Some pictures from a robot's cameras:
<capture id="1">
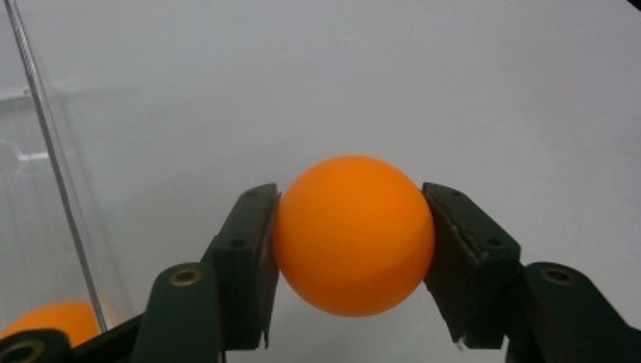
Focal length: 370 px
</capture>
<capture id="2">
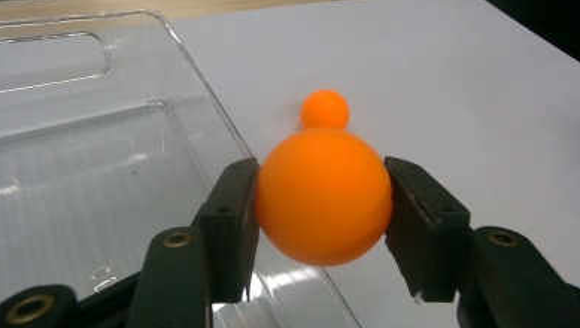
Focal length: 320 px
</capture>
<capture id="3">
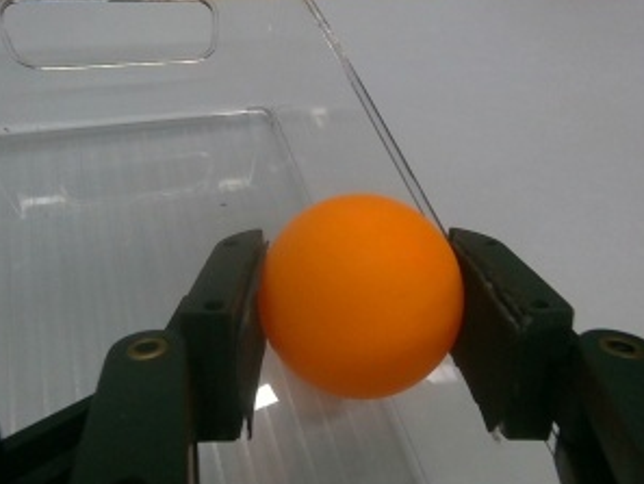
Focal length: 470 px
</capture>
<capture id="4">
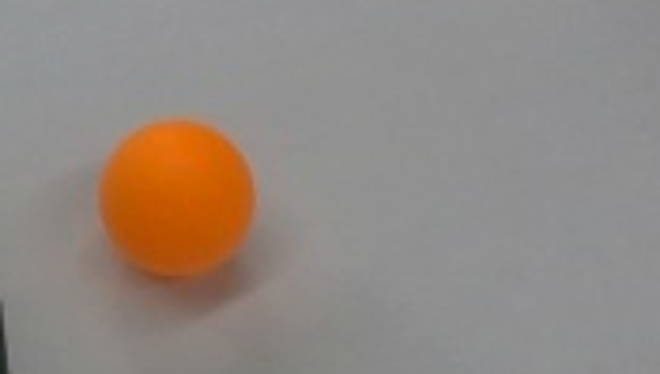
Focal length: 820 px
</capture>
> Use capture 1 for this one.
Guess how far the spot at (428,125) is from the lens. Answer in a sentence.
The scene depth at the spot at (428,125) is 24.3 cm.
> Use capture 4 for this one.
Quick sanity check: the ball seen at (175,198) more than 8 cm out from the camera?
yes
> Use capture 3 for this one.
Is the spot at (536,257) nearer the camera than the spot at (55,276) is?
no
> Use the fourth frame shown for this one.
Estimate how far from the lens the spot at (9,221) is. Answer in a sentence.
Looking through the camera, the spot at (9,221) is about 21.7 cm away.
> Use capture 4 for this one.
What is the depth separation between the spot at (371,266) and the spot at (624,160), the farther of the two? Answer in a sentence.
Relative to the camera, the spot at (624,160) is deeper than the spot at (371,266) by 5.5 cm.
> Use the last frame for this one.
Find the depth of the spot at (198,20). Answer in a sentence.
The z-distance from the camera to the spot at (198,20) is 29.1 cm.
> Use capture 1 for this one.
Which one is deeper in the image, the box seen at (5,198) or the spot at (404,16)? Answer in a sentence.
Between the spot at (404,16) and the box seen at (5,198), the object deeper in the scene is the spot at (404,16).
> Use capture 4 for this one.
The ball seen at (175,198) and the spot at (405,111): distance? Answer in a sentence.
A straight line from the ball seen at (175,198) to the spot at (405,111) would be 11.1 cm long.
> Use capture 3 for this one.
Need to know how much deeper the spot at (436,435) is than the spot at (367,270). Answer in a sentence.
Subtracting the depth of the spot at (367,270) from that of the spot at (436,435) gives 11.8 cm.
